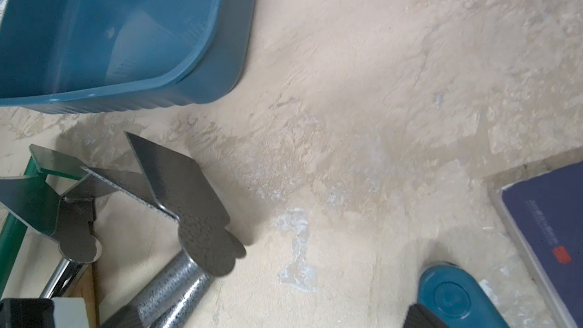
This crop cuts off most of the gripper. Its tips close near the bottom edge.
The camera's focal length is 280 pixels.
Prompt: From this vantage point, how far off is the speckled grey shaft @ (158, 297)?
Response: Relative to the camera, the speckled grey shaft @ (158, 297) sits at a depth of 21.5 centimetres.

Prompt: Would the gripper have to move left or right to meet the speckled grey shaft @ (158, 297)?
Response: To reach the speckled grey shaft @ (158, 297), the hand has to go left.

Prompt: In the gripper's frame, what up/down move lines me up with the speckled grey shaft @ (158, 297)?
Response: In the gripper's frame, the vertical correction needed to align with the speckled grey shaft @ (158, 297) is 9.2 centimetres down.

